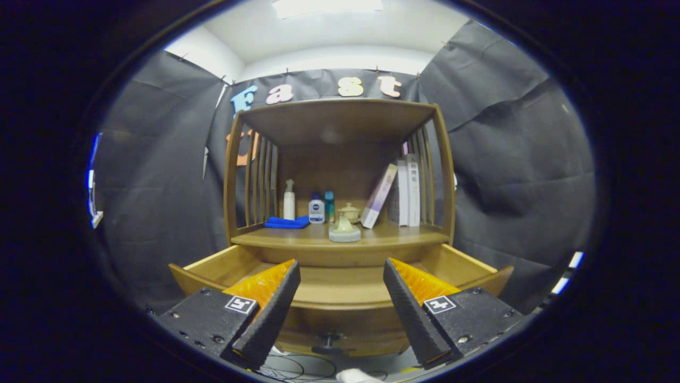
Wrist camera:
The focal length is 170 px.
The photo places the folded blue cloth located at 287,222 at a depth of 55 cm.
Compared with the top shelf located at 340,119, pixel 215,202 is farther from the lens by 52 cm.
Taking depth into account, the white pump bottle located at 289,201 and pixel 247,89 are 135 cm apart.
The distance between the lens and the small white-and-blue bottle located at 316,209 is 66 cm.
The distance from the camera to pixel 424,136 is 46 cm.
